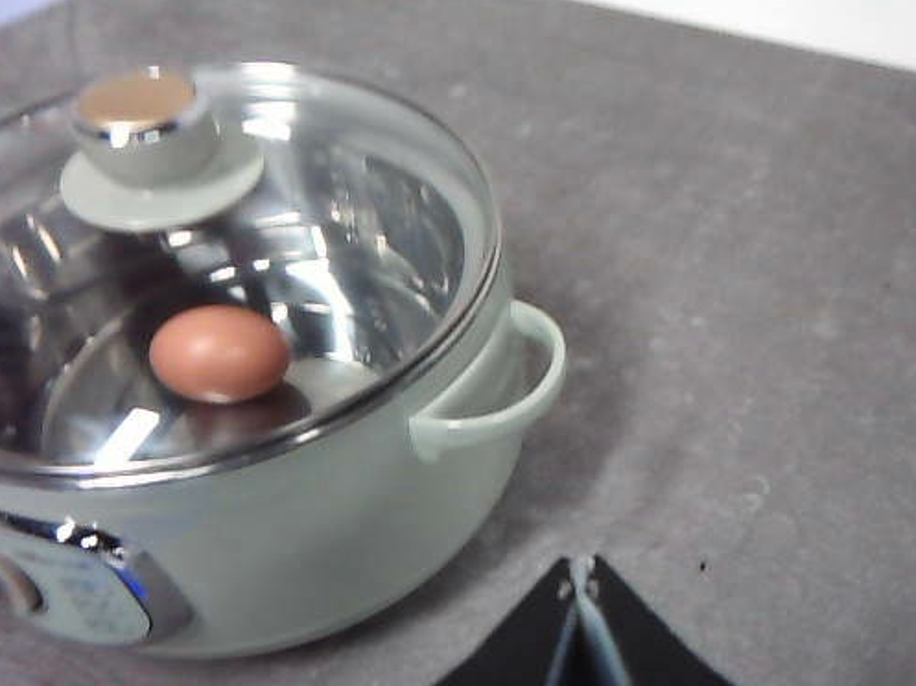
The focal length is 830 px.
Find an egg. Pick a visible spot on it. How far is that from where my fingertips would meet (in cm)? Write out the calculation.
Where the fingertips would meet: at (579, 578), depth ≈ 13.4 cm
Egg: at (220, 353), depth ≈ 35.8 cm
Forward = object depth − fingertip depth = 35.8 − 13.4 = 22.4 cm
Right of the fingertips ≈ -15.4 cm
Down from the fingertips ≈ -5.4 cm
Distance = √(forward² + right² + down²) = √(22.4² + (-15.4)² + (-5.4)²) = 27.7 cm
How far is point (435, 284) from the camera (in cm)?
39.0
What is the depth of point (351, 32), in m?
0.737
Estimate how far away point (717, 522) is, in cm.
40.1
